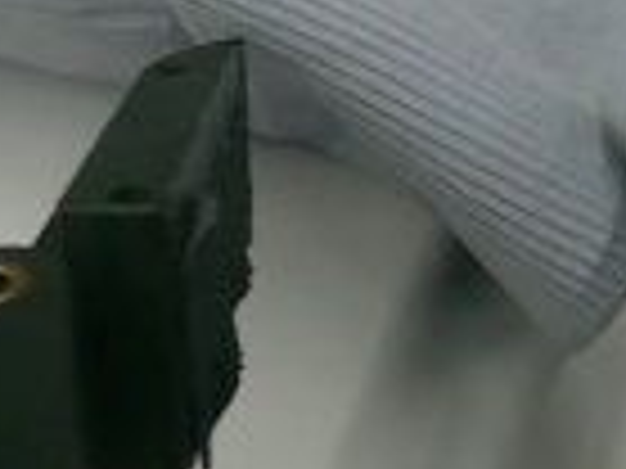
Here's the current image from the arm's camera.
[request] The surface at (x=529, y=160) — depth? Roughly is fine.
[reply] It's roughly 0.09 m from the lens.
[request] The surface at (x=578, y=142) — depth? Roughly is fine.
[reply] It's roughly 0.10 m from the lens.
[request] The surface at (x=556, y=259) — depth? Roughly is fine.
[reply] It's roughly 0.10 m from the lens.
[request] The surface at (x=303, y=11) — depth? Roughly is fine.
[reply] It's roughly 0.10 m from the lens.
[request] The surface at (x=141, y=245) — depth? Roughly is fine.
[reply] It's roughly 0.08 m from the lens.
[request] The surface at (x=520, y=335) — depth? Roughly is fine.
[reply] It's roughly 0.13 m from the lens.
